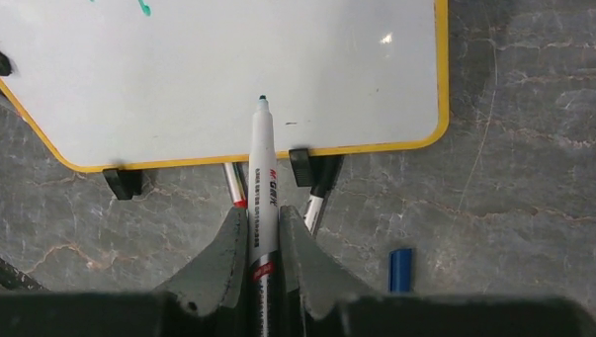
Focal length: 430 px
Operator: I'm trying to tell which is farther from the camera, point (x=474, y=8) or point (x=194, y=8).
Robot: point (x=474, y=8)
Operator: I'd like the distance from the camera to point (x=7, y=66). (Unit: centimeters) Leave out the unit.
Robot: 27
Operator: Based on this photo, what's the distance between point (x=269, y=198) and point (x=320, y=159) in centimeters? Leave out the unit.
Robot: 16
Operator: which of point (x=320, y=159) and point (x=269, y=198) does the camera see from farther away
Robot: point (x=320, y=159)
Operator: How much distance lies between point (x=119, y=83) and point (x=194, y=8), point to point in centimeters? Leave out the unit.
Robot: 8
Operator: Point (x=554, y=226) — depth in centimeters? Leave out the unit.
Robot: 28
Operator: How far apart, point to point, are point (x=554, y=226) and point (x=474, y=8) in centimeters? Leave out the unit.
Robot: 15
